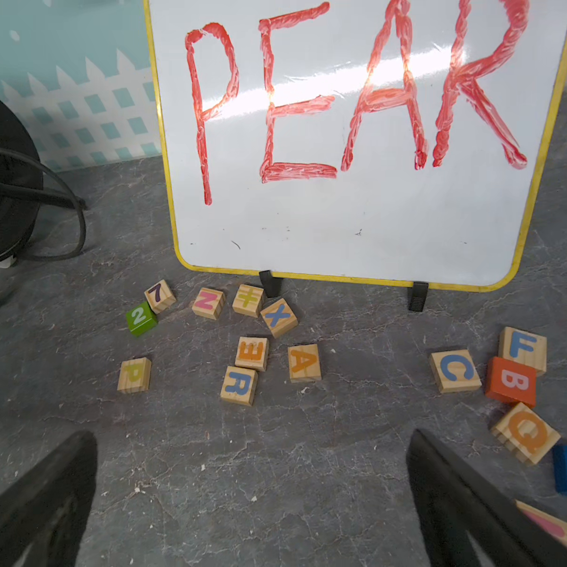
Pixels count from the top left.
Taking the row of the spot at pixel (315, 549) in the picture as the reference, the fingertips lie above it.
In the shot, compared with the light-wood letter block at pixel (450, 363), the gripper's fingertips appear lower.
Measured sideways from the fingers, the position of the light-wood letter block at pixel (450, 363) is 6.7 inches right.
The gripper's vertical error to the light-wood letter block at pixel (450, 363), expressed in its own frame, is 3.9 inches down.
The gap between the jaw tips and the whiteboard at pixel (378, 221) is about 10.4 inches.
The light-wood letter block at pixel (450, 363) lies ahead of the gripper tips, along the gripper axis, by 6.1 inches.
